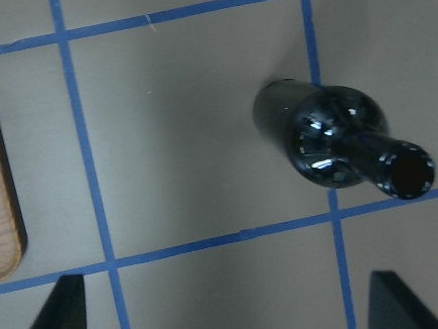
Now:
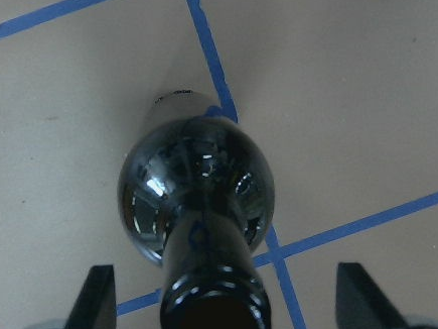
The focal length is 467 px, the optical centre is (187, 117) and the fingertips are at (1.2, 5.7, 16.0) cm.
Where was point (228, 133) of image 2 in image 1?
[361, 95]
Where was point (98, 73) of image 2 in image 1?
[229, 57]
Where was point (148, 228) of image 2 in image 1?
[308, 151]
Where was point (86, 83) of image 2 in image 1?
[219, 63]
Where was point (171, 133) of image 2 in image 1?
[322, 96]
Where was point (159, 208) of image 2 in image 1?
[324, 138]
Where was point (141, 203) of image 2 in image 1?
[307, 138]
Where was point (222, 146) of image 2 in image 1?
[360, 103]
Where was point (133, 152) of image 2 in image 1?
[294, 110]
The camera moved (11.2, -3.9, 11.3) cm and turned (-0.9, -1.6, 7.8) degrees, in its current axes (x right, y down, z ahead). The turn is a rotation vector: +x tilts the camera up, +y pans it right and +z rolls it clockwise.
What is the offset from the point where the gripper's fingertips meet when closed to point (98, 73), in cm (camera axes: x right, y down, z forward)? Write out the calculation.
Same point in image 1: (229, 57)
Lens distortion: small
Without the rotation = (229, 57) rotated by (0.9, 1.6, -7.8) degrees = (233, 43)
Parallax in x = 233 − 98 = 135 px
Pixels from centre = 233 − 187 = 46 px
Depth = (focal length × move right − pixels from centre × move ahead) / parallax = (467 × 11.2 − 46 × 11.3) / 135 = (5230.4 − 519.8) / 135 = 4710.6 / 135 = 34.9 cm
Right of the camera = (x − centre x) × depth / focal length = (98 − 187) × 34.9 / 467 = -6.7 cm
Down from the camera = (y − centre y) × depth / focal length = (73 − 117) × 34.9 / 467 = -3.3 cm
Offset = (right, down, depth) − fingertips = (-6.7, -3.3, 34.9) − (1.2, 5.7, 16.0) = (-7.9, -9.0, 18.9) cm
Between the fingers? no
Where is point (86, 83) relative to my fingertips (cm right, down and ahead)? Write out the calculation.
Same point in image 1: (219, 63)
Lens distortion: small
Without the rotation = (219, 63) rotated by (0.9, 1.6, -7.8) degrees = (224, 51)
Parallax in x = 224 − 86 = 138 px
Pixels from centre = 224 − 187 = 37 px
Depth = (focal length × move right − pixels from centre × move ahead) / parallax = (467 × 11.2 − 37 × 11.3) / 138 = (5230.4 − 418.1) / 138 = 4812.3 / 138 = 34.9 cm
Right of the camera = (x − centre x) × depth / focal length = (86 − 187) × 34.9 / 467 = -7.5 cm
Down from the camera = (y − centre y) × depth / focal length = (83 − 117) × 34.9 / 467 = -2.5 cm
Offset = (right, down, depth) − fingertips = (-7.5, -2.5, 34.9) − (1.2, 5.7, 16.0) = (-8.7, -8.2, 18.9) cm
Between the fingers? no
